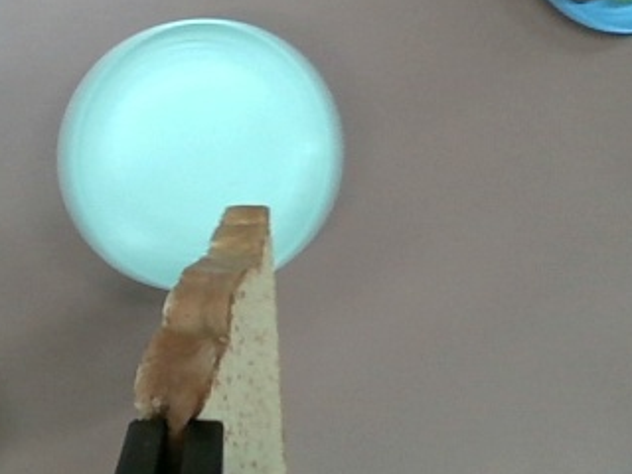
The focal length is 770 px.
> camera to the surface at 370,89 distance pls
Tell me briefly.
Its depth is about 597 mm.
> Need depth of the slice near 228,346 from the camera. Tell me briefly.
165 mm.
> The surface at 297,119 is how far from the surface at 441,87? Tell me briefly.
Approximately 123 mm.
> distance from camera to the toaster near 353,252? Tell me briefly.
There isn't a toaster in this view.
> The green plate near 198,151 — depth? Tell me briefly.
Roughly 563 mm.
